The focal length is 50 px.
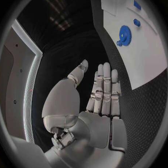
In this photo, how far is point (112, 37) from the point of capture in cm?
20.1

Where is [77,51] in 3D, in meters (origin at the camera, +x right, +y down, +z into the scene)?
(-0.122, -0.517, 0.896)

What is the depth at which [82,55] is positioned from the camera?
0.85 metres

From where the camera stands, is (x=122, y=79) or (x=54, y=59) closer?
(x=122, y=79)

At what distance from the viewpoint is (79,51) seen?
887 mm

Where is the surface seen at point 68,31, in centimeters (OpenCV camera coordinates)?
(-38.0, -105.5, 93.8)

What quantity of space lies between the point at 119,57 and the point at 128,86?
0.371 ft

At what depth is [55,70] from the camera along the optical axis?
935mm

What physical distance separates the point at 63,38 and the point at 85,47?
72.9 cm

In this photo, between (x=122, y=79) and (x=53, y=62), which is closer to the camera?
(x=122, y=79)

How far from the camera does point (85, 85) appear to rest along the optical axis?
75.4 centimetres

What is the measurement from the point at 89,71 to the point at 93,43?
49.6 centimetres

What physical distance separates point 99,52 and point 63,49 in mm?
822

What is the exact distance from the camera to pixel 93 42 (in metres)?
0.87

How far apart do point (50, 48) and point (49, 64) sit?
20.02 inches

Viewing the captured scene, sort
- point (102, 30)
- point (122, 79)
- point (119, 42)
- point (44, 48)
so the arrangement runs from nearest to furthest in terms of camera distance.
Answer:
1. point (119, 42)
2. point (122, 79)
3. point (102, 30)
4. point (44, 48)

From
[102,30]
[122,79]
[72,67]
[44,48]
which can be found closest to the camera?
[122,79]

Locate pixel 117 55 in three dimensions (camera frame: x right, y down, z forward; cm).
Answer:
(16.7, -11.5, 19.9)

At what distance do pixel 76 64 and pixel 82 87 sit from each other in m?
0.35

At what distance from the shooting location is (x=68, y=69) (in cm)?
86.5

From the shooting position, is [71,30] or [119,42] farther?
[71,30]

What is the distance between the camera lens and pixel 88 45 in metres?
0.87

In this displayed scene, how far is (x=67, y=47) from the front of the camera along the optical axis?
0.98 metres
